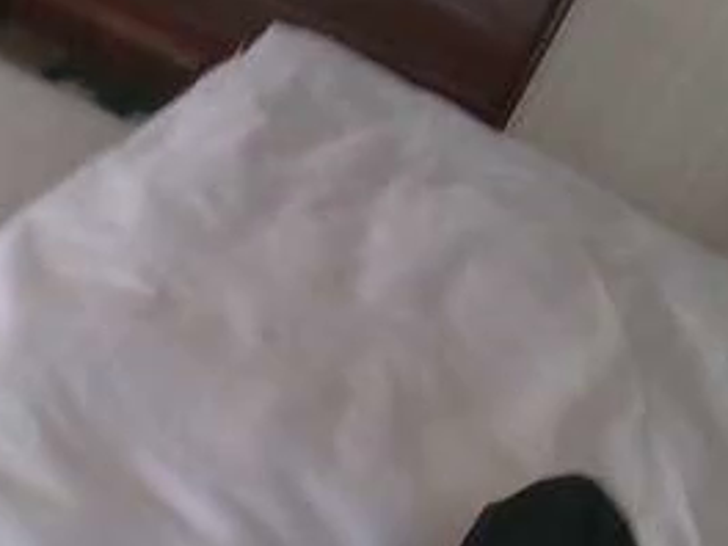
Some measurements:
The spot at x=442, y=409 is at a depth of 62.2 cm.
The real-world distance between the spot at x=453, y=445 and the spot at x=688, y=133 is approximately 309.1 cm.
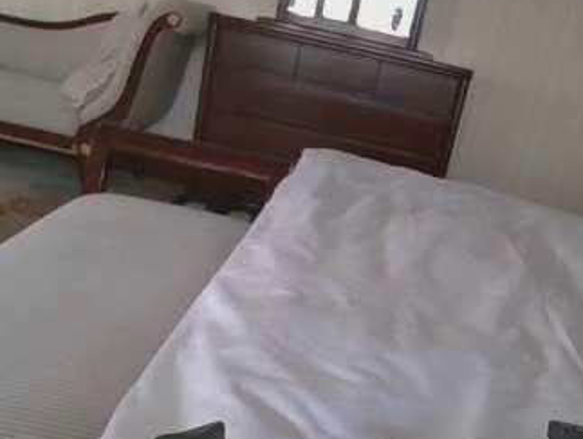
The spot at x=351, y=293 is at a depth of 85.7 cm.
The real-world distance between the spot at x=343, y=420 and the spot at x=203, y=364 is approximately 15.7 cm.
